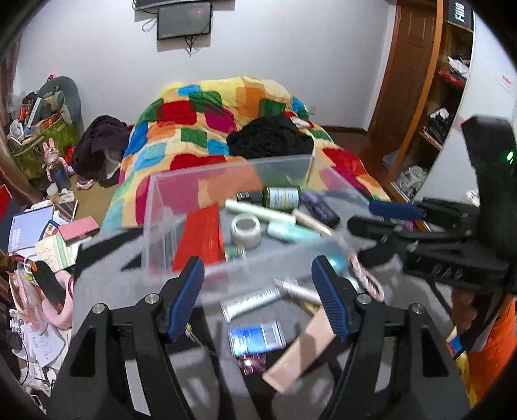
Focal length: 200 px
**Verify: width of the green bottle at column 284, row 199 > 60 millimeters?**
No

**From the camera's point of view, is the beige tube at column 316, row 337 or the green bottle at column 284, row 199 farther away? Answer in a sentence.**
Of the green bottle at column 284, row 199 and the beige tube at column 316, row 337, the camera is farther from the green bottle.

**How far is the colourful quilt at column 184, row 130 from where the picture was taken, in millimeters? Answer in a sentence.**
The camera is separated from the colourful quilt at column 184, row 130 by 633 millimeters.

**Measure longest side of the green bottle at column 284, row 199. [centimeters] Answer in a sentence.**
A ruler laid along the green bottle at column 284, row 199 would read about 9.6 centimeters.

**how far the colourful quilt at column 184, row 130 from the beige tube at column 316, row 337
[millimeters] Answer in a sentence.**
The straight-line distance between the colourful quilt at column 184, row 130 and the beige tube at column 316, row 337 is 702 millimeters.

